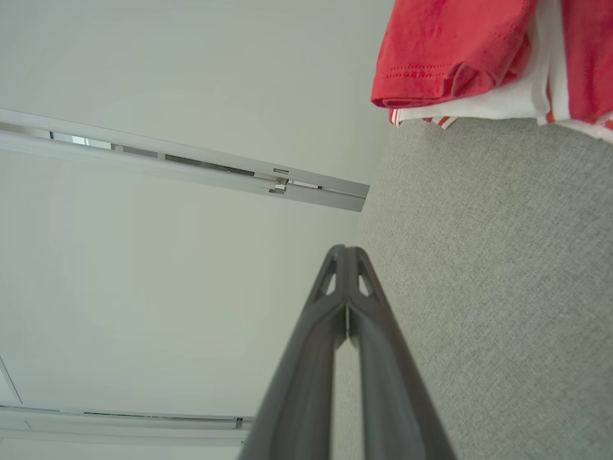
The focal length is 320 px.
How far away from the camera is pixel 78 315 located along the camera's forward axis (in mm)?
597

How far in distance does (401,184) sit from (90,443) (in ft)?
3.34

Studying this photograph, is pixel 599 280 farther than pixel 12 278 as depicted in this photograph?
No

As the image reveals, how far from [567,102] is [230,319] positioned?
63.3 centimetres

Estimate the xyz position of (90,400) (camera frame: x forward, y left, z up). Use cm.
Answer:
(70.8, 46.5, -36.8)

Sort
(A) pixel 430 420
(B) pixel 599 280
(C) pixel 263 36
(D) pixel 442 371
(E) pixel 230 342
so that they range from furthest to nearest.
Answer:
(E) pixel 230 342 > (C) pixel 263 36 > (D) pixel 442 371 > (B) pixel 599 280 > (A) pixel 430 420

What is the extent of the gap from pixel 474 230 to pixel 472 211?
13 millimetres

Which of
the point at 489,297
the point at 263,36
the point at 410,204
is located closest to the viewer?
the point at 489,297

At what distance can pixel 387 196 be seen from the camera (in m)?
0.34

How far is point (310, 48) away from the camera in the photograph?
42.3 cm

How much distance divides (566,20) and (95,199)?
565mm

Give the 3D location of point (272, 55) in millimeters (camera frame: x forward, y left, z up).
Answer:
(416, 43, 228)

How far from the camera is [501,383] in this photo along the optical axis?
0.15m

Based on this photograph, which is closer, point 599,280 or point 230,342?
point 599,280

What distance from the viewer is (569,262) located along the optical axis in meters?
0.13

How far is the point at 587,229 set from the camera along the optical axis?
0.12 m

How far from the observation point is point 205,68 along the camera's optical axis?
41.7cm

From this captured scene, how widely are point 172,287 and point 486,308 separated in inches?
21.02

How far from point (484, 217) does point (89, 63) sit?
0.48 metres

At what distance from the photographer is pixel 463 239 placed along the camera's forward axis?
0.650 ft

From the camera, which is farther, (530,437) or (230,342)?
(230,342)

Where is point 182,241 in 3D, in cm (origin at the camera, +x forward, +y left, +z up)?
(53.8, 20.1, -1.9)

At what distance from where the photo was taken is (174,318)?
61.6 centimetres
